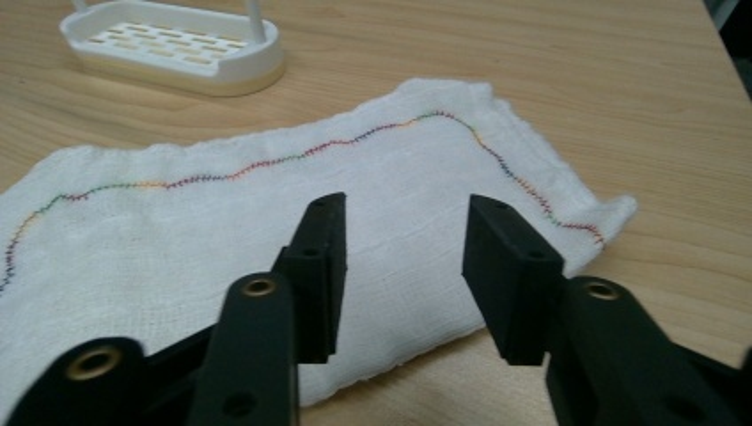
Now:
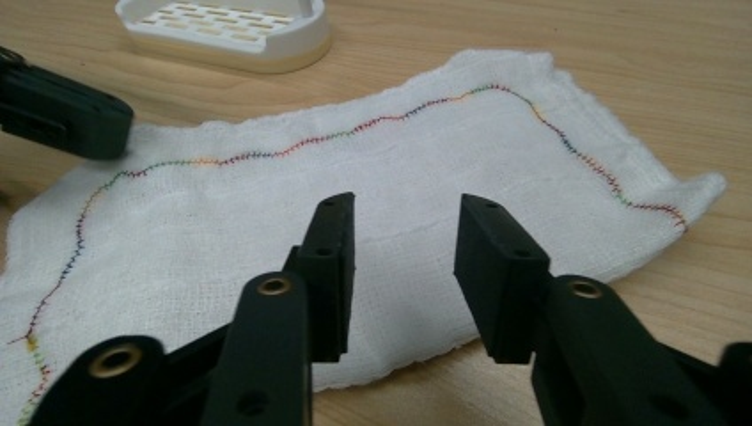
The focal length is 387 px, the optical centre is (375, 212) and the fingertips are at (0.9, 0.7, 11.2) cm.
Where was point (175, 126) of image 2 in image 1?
[120, 148]
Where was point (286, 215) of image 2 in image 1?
[234, 238]
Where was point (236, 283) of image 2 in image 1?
[181, 307]
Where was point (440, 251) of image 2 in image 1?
[386, 271]
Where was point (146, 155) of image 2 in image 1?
[88, 178]
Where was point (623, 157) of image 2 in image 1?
[553, 180]
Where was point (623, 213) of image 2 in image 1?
[553, 233]
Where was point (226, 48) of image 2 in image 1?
[177, 70]
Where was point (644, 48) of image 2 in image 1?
[573, 81]
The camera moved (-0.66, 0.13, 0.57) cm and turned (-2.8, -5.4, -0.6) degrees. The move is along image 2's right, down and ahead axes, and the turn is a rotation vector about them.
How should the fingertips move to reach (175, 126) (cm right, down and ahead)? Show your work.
Match in image 1: (120, 148)
Lens distortion: small
Corrected for the turn = (120, 148) rotated by (2.8, 5.4, 0.6) degrees = (168, 130)
Disparity in x = 168 - 175 = -7 px, too small to triangulate
Depth by eye: about 22.0 cm
Right of the camera = (x - centre x) * depth / focal length = (175 - 375) * 22.0 / 387 = -11.4 cm
Down from the camera = (y - centre y) * depth / focal length = (126 - 212) * 22.0 / 387 = -4.9 cm
From the fingertips = (right, down, depth) - fingertips = (-11.4, -4.9, 22.0) - (0.9, 0.7, 11.2) = (-12.3, -5.6, 10.8) cm
Would the fingertips close on that exact spot? no
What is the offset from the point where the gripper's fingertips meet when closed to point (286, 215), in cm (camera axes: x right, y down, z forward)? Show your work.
Match in image 1: (234, 238)
Lens distortion: small
Corrected for the turn = (234, 238) rotated by (2.8, 5.4, 0.6) degrees = (274, 217)
Disparity in x = 274 - 286 = -12 px
Pixels from centre = 274 - 375 = -101 px
Depth = (focal length * move right - pixels from centre * move ahead) / disparity = (387 * (-0.66) - (-101) * 0.57) / (-12) = (-255.42 - (-57.57)) / (-12) = -197.85 / (-12) = 16.5 cm
Right of the camera = (x - centre x) * depth / focal length = (286 - 375) * 16.5 / 387 = -3.8 cm
Down from the camera = (y - centre y) * depth / focal length = (215 - 212) * 16.5 / 387 = 0.1 cm
From the fingertips = (right, down, depth) - fingertips = (-3.8, 0.1, 16.5) - (0.9, 0.7, 11.2) = (-4.7, -0.6, 5.3) cm
Would the fingertips close on that exact spot? no
